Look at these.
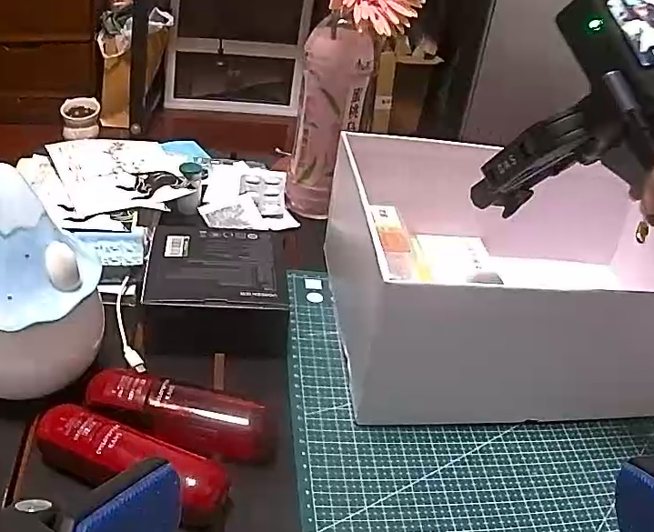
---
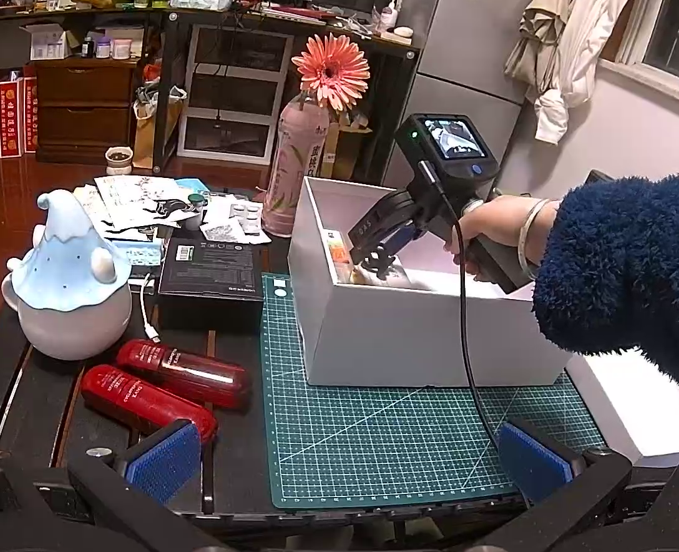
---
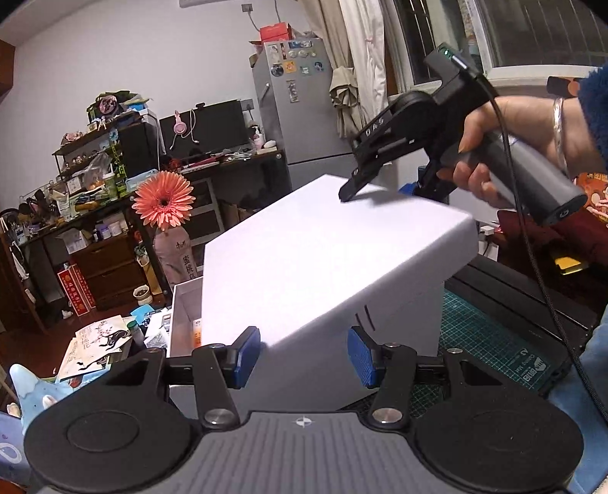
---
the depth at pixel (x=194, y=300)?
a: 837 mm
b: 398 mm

b

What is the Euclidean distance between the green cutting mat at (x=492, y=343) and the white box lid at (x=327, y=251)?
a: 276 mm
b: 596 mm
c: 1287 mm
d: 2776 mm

a

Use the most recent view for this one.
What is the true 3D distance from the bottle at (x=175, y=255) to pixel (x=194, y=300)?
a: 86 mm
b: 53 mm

a

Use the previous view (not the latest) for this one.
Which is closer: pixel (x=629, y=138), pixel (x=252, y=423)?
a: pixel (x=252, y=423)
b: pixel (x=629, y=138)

a

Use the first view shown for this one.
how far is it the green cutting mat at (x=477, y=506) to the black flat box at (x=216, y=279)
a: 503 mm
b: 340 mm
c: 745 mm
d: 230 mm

d

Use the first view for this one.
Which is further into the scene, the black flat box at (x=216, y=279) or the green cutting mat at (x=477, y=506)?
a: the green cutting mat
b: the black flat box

b

